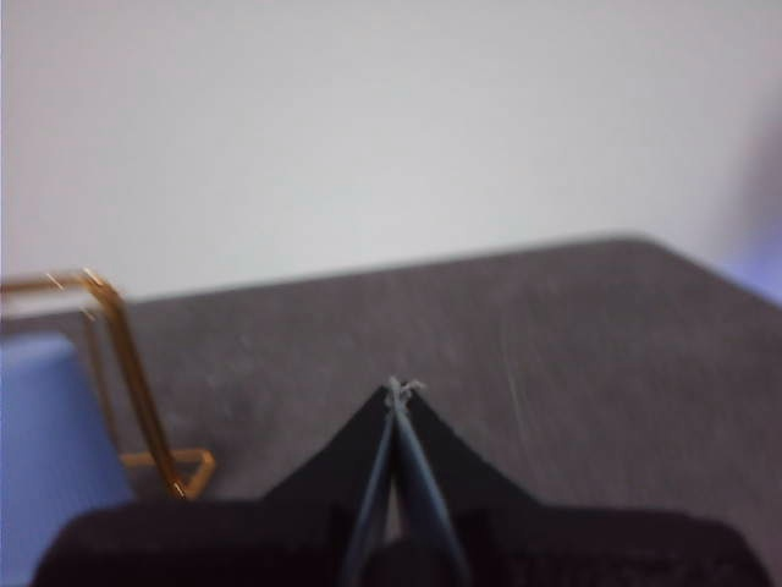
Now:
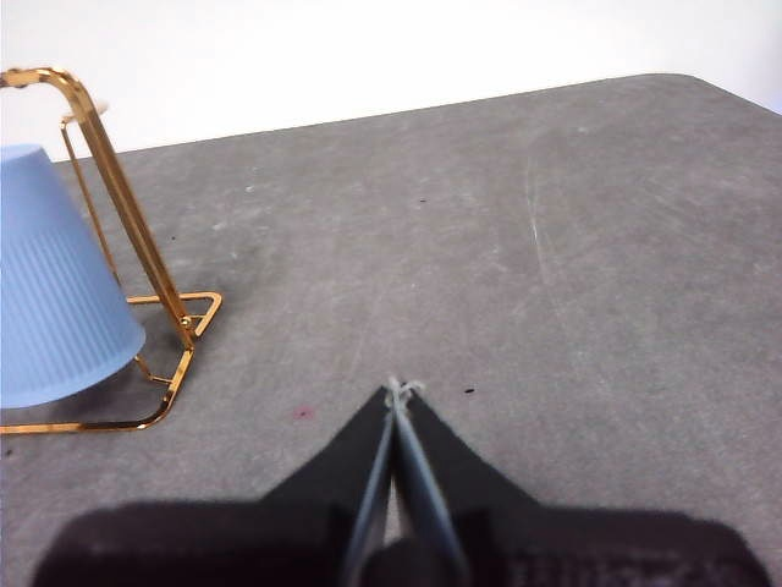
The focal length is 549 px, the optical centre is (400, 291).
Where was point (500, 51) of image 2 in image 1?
[476, 217]
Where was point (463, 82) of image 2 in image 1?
[444, 242]
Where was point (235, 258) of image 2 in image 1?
[227, 415]
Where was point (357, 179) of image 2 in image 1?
[347, 333]
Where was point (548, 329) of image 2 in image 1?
hidden
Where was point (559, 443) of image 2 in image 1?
out of view
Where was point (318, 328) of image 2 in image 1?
hidden
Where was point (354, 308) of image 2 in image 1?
hidden
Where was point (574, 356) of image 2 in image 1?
hidden
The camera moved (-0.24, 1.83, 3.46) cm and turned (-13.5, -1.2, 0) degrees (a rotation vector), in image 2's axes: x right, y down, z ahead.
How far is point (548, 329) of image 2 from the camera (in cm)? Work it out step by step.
In image 1: hidden, so can't triangulate
Depth ~ 32.8 cm
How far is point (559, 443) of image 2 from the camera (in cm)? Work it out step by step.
In image 1: out of view, so can't triangulate
Depth ~ 25.9 cm
